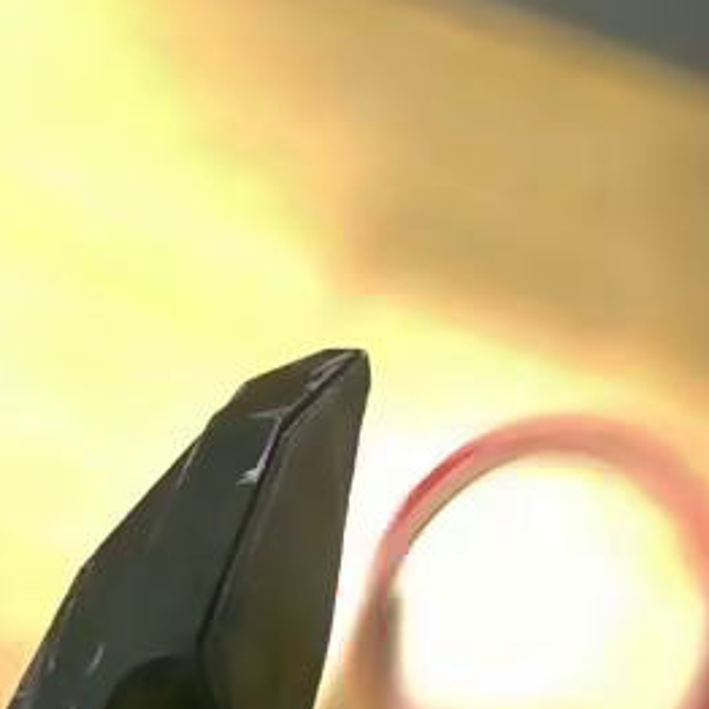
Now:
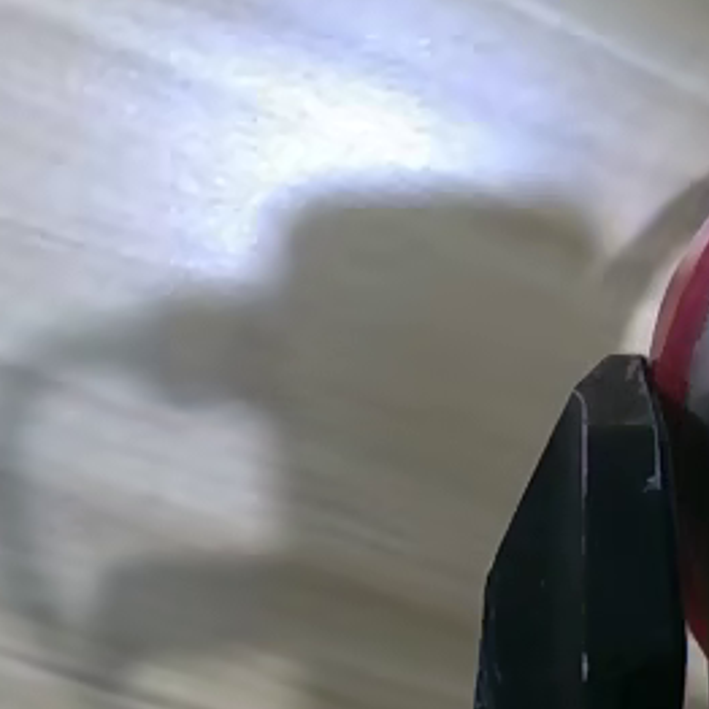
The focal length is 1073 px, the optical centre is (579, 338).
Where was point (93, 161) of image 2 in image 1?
[127, 485]
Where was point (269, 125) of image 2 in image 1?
hidden
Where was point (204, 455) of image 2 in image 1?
hidden
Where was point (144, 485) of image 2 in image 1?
hidden
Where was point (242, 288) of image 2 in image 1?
hidden
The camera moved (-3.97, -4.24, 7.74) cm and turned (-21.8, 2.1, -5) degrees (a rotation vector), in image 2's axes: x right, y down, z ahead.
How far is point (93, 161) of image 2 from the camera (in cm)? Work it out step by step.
In image 1: (127, 485)
Lens distortion: small
With the camera's turn undone = (127, 485) rotated by (21.8, -2.1, 5) degrees = (73, 25)
Shift in y = 25 - 161 = -136 px
Pixels from centre = 25 - 338 = -313 px
Depth = (focal length * move down - pixels from centre * move ahead) / shift = (1073 * (-4.24) - (-313) * 7.74) / (-136) = (-4549.52 - (-2422.62)) / (-136) = -2126.9 / (-136) = 15.6 cm
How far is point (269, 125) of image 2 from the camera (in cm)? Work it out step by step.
In image 1: hidden, so can't triangulate
Depth by eye ~ 16.5 cm
